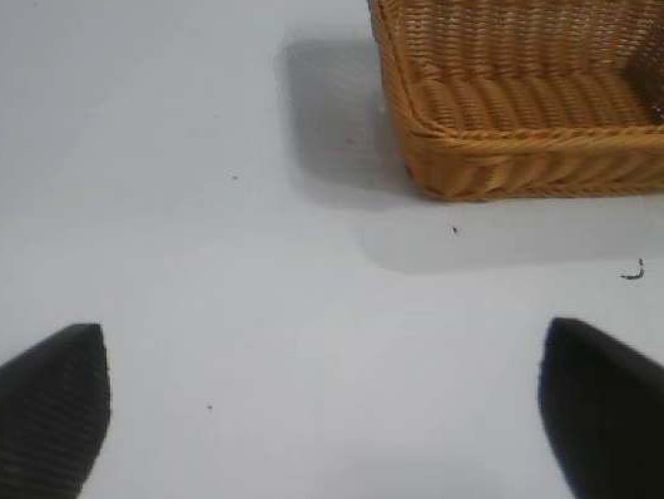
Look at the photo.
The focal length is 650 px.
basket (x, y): [549, 136]
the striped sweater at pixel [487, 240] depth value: no striped sweater in this image
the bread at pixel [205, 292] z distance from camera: not in this picture
